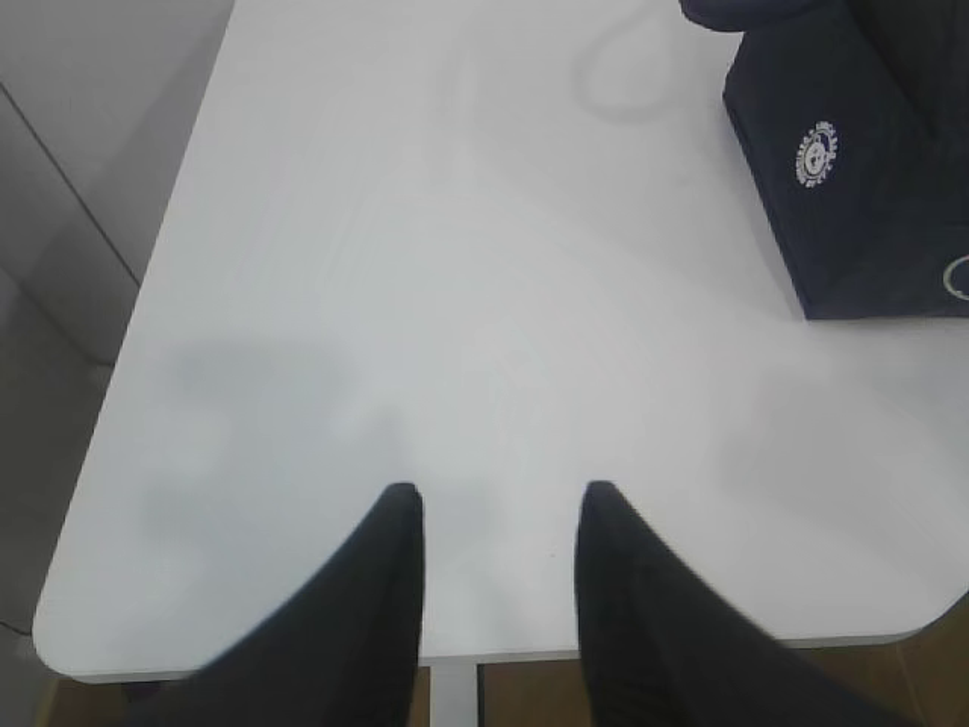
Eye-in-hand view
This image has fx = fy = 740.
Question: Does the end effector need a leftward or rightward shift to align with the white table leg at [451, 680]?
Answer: left

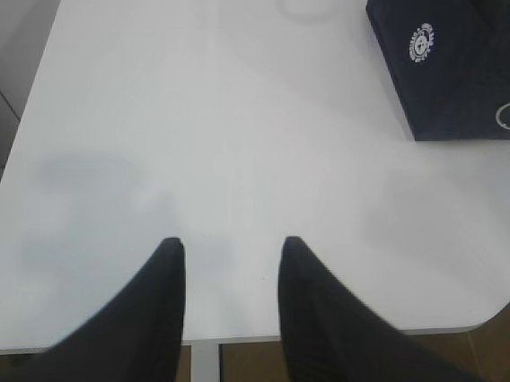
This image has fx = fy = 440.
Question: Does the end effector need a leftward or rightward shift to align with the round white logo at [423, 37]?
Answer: right

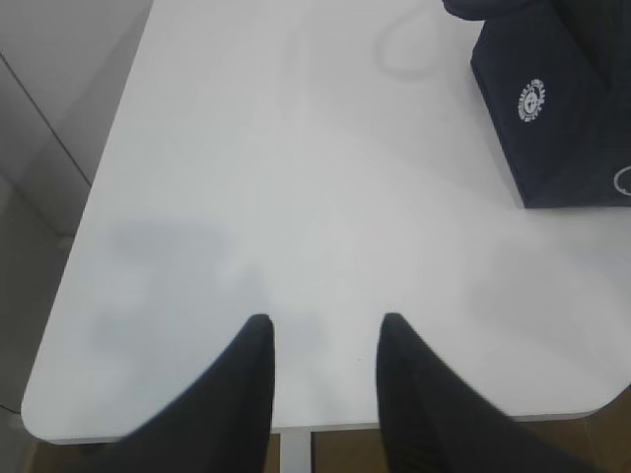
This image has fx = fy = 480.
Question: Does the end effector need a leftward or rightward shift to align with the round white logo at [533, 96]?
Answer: right

